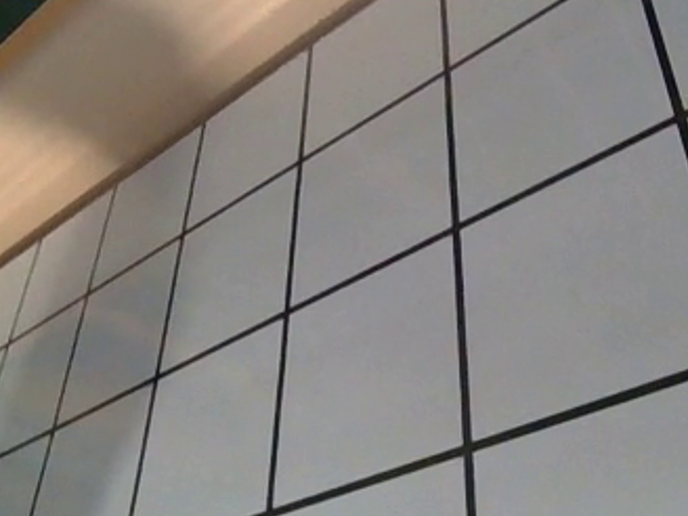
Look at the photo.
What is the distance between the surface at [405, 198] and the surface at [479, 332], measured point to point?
93 mm
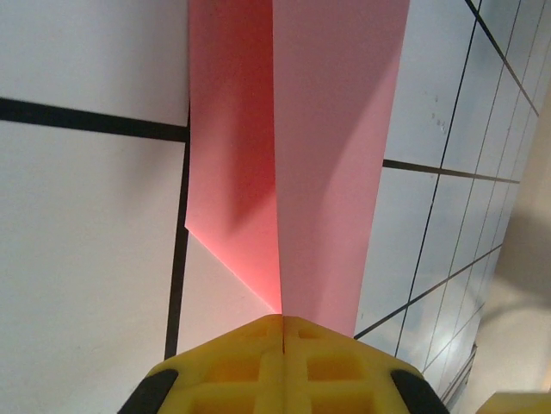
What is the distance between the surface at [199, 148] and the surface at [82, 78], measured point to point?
30 mm
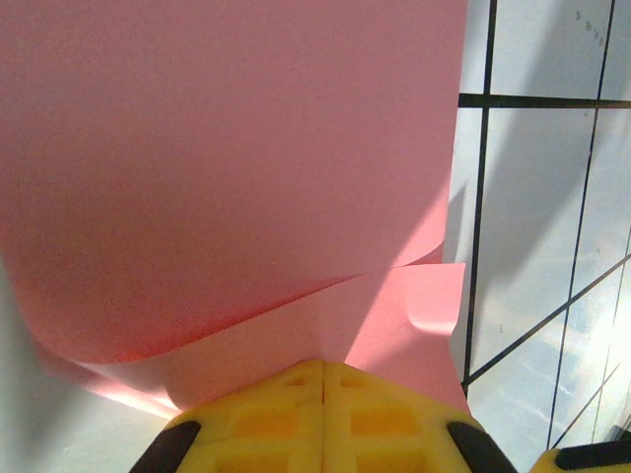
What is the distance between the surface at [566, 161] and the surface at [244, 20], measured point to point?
158 mm
